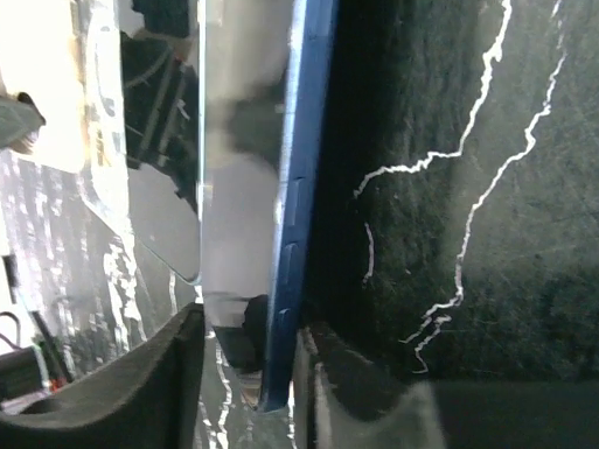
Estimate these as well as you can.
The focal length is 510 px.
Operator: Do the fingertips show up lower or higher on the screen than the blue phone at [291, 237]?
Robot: lower
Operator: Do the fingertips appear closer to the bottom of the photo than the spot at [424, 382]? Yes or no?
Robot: no
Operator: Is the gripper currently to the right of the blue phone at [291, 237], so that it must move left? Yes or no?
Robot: no
